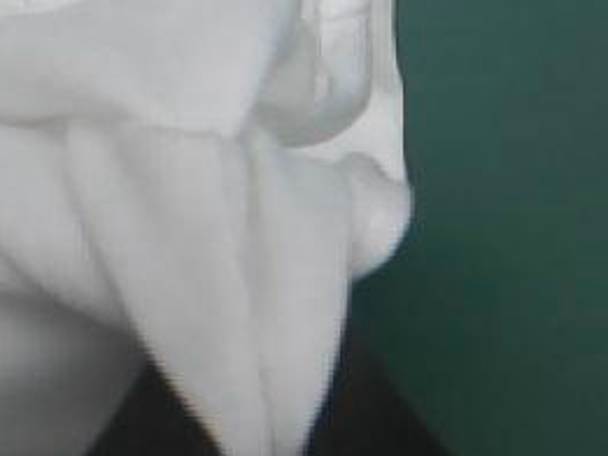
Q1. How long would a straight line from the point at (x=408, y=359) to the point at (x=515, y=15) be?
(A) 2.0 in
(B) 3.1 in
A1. B

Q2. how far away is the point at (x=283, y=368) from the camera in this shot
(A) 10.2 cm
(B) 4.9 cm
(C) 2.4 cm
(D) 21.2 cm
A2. A

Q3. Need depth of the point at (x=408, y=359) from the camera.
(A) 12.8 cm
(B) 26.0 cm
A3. B

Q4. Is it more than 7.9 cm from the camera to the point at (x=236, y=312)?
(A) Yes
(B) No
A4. A

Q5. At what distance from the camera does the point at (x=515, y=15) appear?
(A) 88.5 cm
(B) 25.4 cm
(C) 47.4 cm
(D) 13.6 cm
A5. B

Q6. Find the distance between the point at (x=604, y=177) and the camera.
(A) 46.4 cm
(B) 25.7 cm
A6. B

